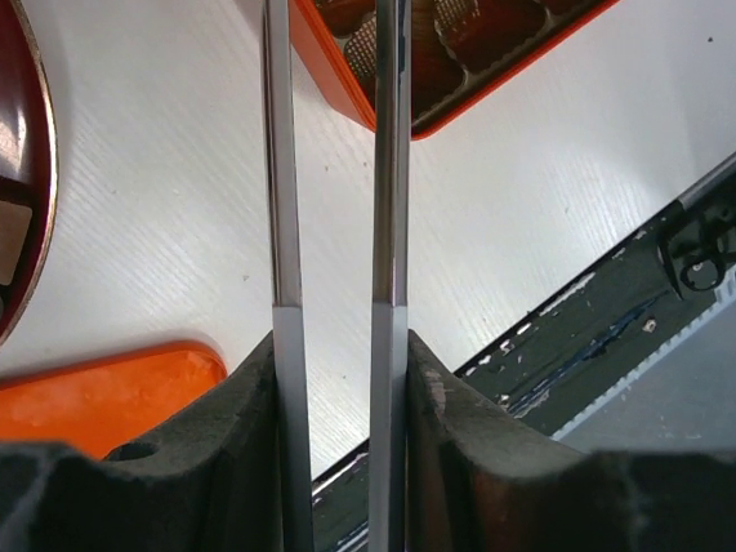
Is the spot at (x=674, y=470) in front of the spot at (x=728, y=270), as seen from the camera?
Yes.

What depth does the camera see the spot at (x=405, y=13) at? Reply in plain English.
Around 108 millimeters.

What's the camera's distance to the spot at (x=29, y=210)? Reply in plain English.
219 millimeters, roughly.

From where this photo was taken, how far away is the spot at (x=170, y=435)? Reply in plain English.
79 millimeters.

